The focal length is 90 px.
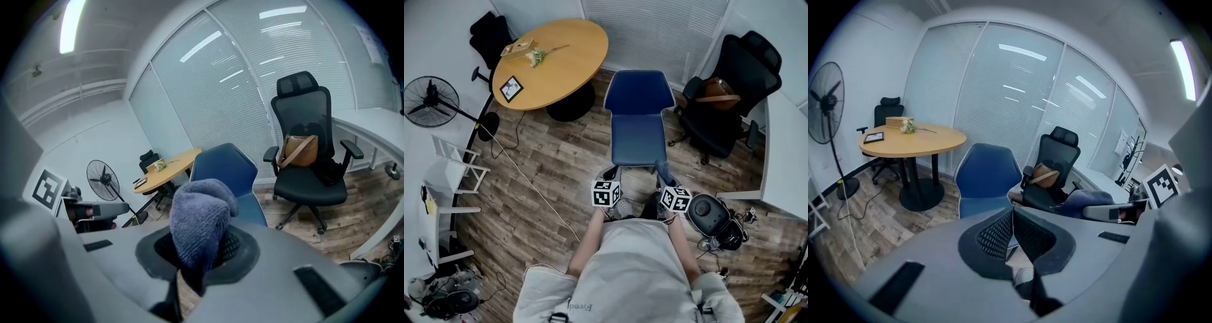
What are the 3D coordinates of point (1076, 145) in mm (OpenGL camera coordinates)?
(779, 187, -983)

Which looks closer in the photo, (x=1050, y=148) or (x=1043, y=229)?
(x=1043, y=229)

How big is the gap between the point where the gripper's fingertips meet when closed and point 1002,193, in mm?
643

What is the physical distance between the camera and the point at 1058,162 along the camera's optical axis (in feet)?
3.491

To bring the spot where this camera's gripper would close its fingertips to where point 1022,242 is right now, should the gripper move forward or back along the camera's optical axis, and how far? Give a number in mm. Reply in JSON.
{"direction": "back", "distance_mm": 23}

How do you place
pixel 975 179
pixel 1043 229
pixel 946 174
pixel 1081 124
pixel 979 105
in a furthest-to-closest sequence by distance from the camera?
1. pixel 946 174
2. pixel 1081 124
3. pixel 979 105
4. pixel 975 179
5. pixel 1043 229

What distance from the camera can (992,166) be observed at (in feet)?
1.974

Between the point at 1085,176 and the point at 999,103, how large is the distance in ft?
4.115

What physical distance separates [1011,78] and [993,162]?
100.7cm

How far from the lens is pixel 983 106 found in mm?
999

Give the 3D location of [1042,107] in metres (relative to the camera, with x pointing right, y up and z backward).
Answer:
(0.374, 0.643, -1.018)

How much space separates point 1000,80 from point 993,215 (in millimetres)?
1265

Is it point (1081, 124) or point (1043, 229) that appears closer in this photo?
point (1043, 229)

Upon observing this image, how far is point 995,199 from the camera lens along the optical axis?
68.7 cm

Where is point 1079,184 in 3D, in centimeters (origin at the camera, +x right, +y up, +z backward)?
(70.4, -24.0, -83.9)

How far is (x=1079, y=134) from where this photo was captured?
3.759 ft

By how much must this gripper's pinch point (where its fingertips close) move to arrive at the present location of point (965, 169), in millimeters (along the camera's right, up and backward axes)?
(-268, 2, -408)

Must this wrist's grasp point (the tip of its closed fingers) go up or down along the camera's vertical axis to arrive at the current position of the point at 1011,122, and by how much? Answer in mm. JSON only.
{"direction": "up", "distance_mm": 519}

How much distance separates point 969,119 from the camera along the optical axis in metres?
1.050

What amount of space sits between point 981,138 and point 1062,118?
1.060 meters

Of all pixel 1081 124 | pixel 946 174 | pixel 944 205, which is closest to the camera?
pixel 944 205

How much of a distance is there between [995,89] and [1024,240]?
1253 millimetres

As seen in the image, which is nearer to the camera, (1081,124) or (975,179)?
(975,179)

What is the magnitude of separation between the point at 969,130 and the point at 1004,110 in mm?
487

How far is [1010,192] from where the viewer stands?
56.56 inches

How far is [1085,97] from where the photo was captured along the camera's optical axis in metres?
0.949

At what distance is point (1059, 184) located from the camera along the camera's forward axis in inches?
41.70
